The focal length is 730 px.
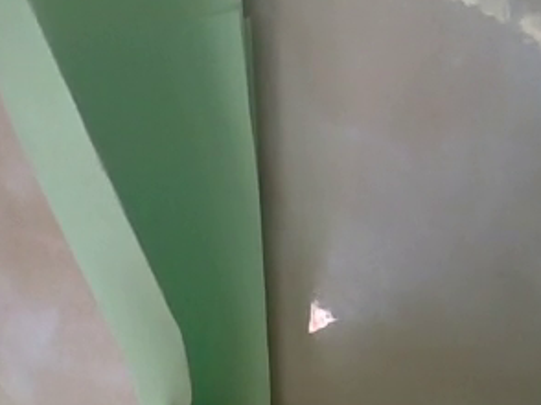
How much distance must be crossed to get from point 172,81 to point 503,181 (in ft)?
0.133

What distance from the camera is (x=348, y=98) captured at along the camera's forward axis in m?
0.081

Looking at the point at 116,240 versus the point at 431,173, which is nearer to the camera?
the point at 431,173

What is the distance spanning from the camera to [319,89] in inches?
3.25

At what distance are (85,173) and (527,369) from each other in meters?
0.060

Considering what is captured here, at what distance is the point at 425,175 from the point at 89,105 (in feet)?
0.152

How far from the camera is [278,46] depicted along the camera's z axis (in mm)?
85

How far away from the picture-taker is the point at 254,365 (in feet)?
0.292

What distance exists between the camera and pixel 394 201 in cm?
7.9

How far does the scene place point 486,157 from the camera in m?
0.074

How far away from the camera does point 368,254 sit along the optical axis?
0.081 metres

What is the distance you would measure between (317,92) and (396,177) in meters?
0.013

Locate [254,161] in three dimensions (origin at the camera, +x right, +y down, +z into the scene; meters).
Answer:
(-0.002, -0.005, 0.086)

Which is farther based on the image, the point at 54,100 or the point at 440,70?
the point at 54,100

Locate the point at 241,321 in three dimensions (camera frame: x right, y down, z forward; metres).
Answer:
(-0.004, 0.014, 0.089)

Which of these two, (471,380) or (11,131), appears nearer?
(471,380)

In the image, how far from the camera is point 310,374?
86 mm

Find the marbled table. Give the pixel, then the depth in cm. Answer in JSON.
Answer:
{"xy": [512, 282], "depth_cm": 7.3}
